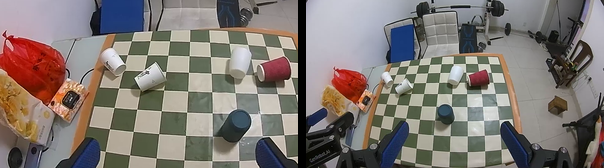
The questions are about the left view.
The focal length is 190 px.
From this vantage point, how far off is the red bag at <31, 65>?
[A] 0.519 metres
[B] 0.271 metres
A
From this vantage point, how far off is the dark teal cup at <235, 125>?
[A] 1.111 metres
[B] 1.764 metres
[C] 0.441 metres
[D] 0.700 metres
C
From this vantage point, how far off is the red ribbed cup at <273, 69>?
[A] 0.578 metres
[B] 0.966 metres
A
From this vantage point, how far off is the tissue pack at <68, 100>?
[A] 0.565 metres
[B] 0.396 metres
A
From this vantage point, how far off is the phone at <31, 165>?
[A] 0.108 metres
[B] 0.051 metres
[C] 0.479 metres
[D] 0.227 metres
C
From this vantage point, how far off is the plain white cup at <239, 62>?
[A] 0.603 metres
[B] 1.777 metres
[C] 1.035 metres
A
